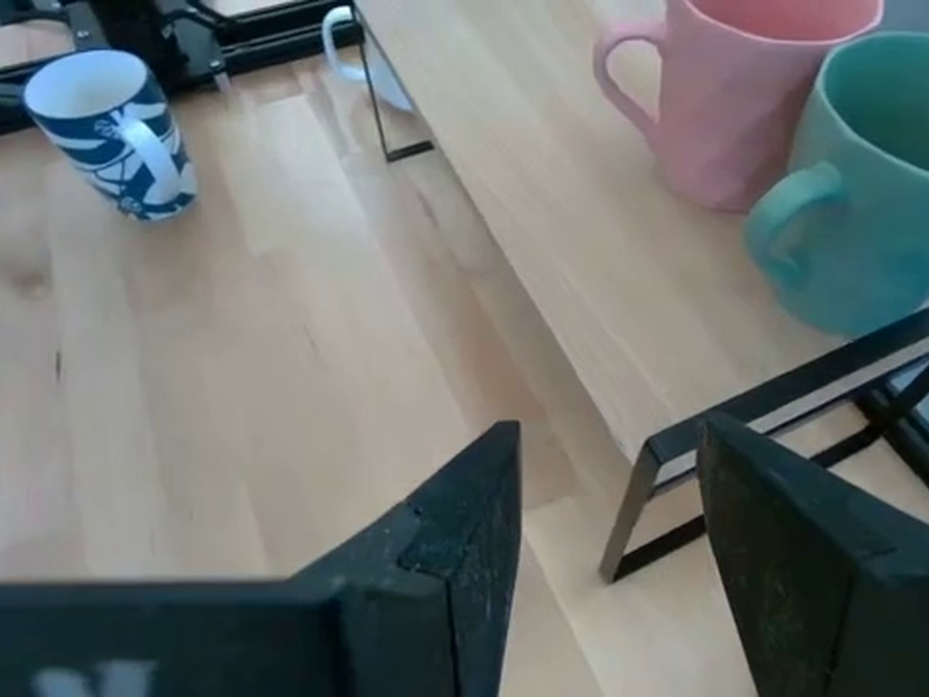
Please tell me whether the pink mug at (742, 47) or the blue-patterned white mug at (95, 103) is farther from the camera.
blue-patterned white mug
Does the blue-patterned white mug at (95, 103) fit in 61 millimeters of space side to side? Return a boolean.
False
